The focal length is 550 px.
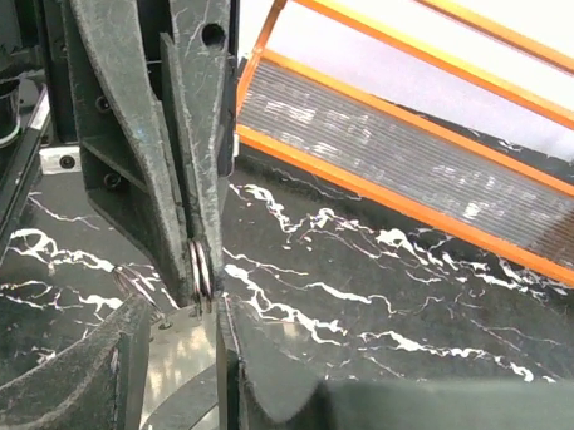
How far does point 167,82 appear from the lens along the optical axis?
16.4 cm

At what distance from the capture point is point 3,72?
344 mm

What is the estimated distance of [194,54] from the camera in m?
0.166

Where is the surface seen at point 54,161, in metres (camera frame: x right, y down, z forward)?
(-0.092, -0.022, 0.206)

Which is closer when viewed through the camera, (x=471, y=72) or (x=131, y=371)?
(x=131, y=371)

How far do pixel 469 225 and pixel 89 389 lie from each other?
0.611 metres

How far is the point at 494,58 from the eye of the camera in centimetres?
70.2

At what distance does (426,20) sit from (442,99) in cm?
16.6

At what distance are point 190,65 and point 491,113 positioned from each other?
0.737 m

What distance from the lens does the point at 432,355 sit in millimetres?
498

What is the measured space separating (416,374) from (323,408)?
18.30 inches

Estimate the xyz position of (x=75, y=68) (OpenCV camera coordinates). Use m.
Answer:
(-0.071, -0.050, 0.178)

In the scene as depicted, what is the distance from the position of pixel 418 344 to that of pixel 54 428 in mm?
470

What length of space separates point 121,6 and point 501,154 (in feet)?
2.210

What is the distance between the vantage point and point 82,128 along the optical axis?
188 millimetres

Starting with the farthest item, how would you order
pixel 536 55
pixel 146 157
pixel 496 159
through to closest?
pixel 496 159 > pixel 536 55 > pixel 146 157

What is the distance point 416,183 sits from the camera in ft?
2.154

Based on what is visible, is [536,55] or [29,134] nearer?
[29,134]

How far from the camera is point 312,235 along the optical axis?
1.753ft

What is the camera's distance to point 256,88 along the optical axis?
0.646 metres

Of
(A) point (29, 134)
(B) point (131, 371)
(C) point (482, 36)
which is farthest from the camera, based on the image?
(C) point (482, 36)

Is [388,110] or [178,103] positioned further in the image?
[388,110]

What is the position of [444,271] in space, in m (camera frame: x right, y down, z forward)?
(0.157, 0.058, 0.580)
